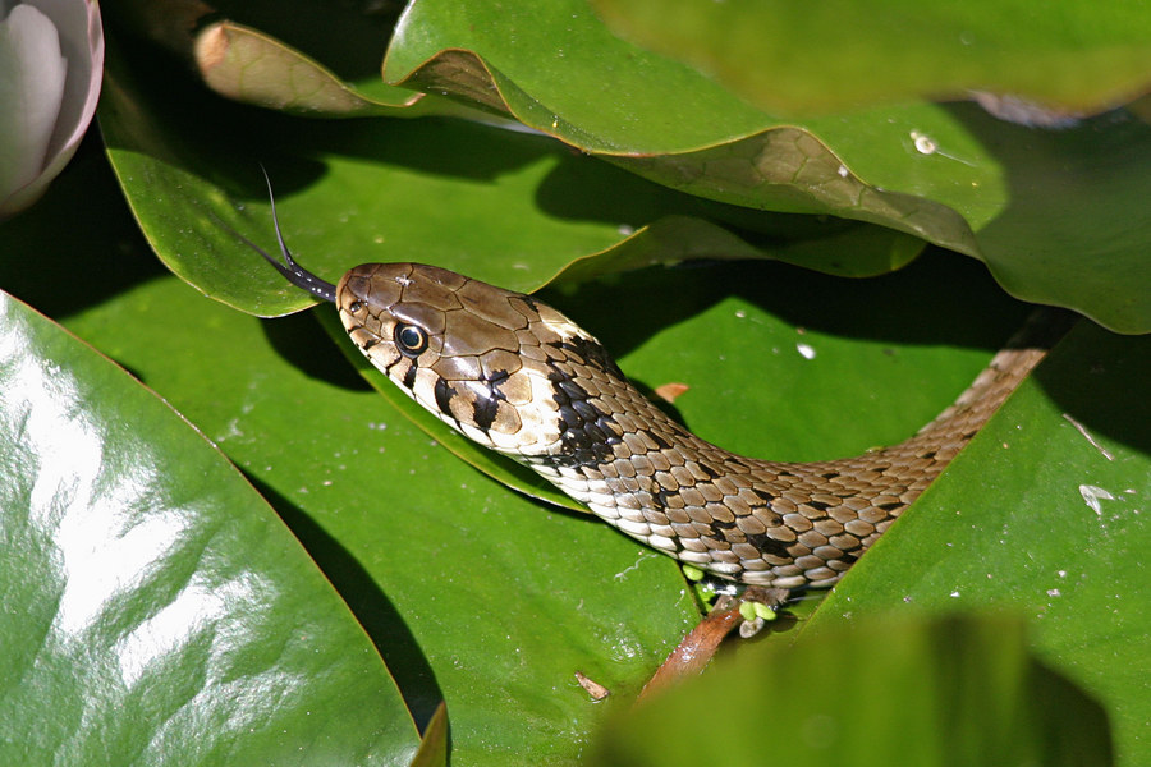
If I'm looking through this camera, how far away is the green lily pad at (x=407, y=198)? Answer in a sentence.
The camera sees the green lily pad at (x=407, y=198) at a depth of 0.160 m.
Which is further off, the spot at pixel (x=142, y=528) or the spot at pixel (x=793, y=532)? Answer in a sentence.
Checking the spot at pixel (x=142, y=528) against the spot at pixel (x=793, y=532), the farther from the camera turns out to be the spot at pixel (x=793, y=532).
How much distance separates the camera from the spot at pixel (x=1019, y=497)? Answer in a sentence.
The camera sees the spot at pixel (x=1019, y=497) at a depth of 0.133 m.
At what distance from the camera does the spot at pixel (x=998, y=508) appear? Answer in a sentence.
The spot at pixel (x=998, y=508) lies at roughly 0.133 m from the camera.
